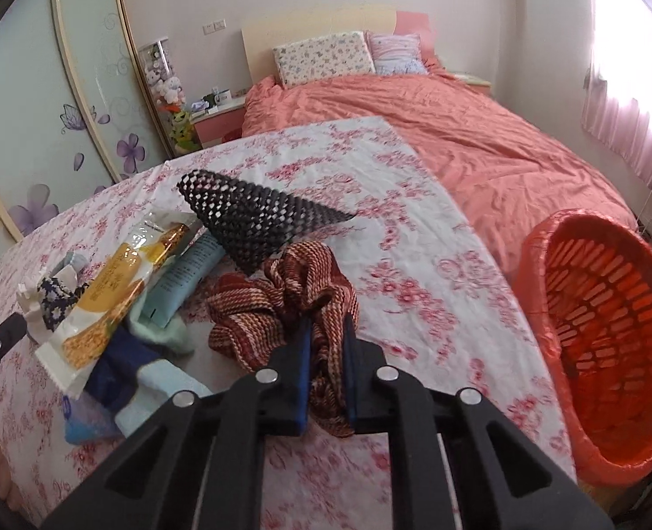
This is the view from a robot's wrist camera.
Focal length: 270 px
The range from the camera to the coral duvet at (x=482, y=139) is 80.2 cm.
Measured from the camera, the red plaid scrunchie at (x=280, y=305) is 11.7 cm away.
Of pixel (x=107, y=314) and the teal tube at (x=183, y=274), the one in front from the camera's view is pixel (x=107, y=314).
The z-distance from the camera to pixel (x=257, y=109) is 124.5 cm.
